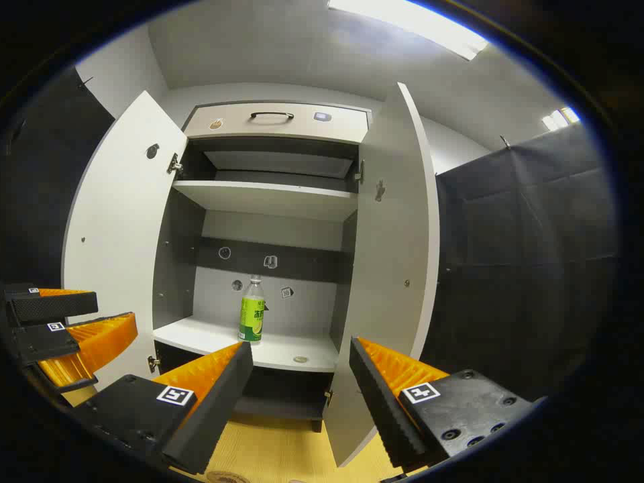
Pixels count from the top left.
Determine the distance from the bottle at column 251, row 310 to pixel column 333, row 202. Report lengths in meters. ~0.366 m
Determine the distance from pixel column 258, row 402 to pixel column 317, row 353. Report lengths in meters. ~0.265 m
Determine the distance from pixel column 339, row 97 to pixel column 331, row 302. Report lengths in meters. ~1.927 m
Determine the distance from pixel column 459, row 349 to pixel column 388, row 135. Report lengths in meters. ~1.068 m
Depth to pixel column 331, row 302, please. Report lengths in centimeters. ~65.4 cm
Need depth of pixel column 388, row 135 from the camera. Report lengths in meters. ~0.312 m
